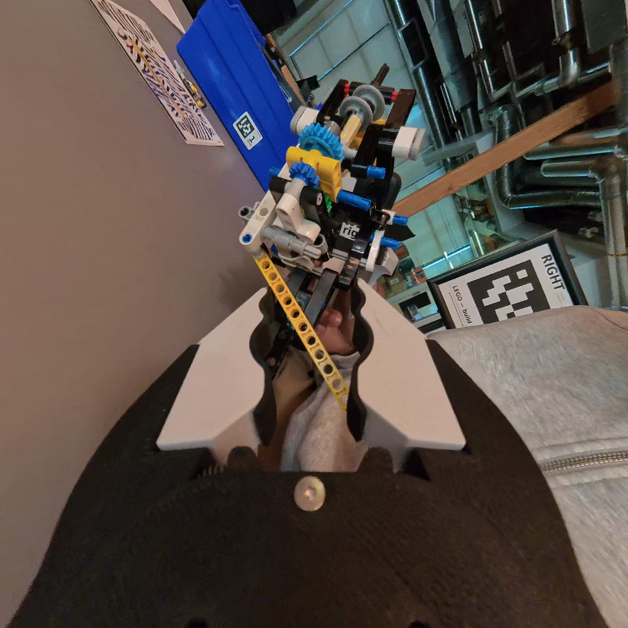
Looking through the camera, point (600, 55) is about one hundred ninety-seven centimetres away.
By my estimate, point (354, 513) is five centimetres from the camera.
In this photo, of point (211, 179) and point (32, 538), the more distant one is point (211, 179).
The direct distance between point (354, 513) and point (611, 225) works out to three hundred twenty-eight centimetres.
From point (600, 55) to point (211, 179) it is three hundred thirty-two centimetres.
By my estimate, point (390, 270) is nineteen centimetres from the camera.
